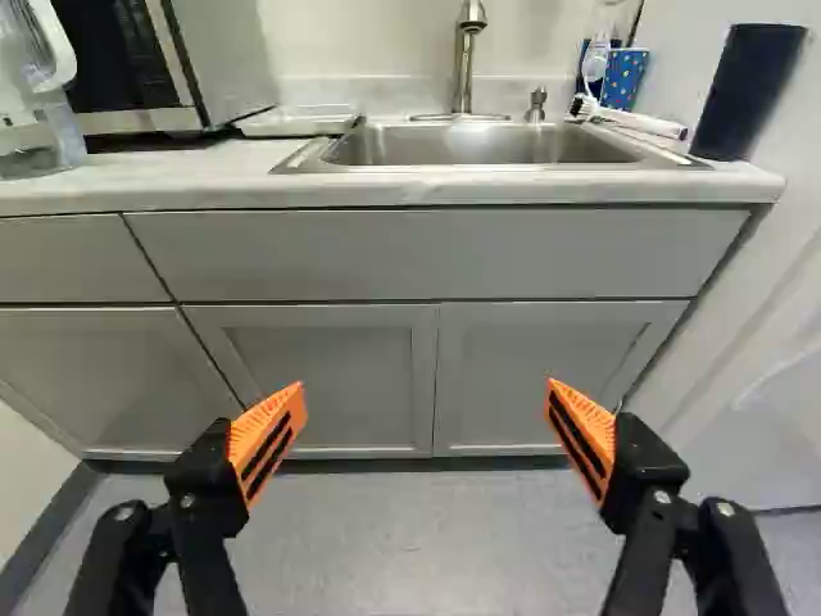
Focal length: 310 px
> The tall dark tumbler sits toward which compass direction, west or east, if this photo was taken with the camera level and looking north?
east
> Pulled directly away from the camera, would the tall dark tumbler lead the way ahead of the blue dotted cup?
no
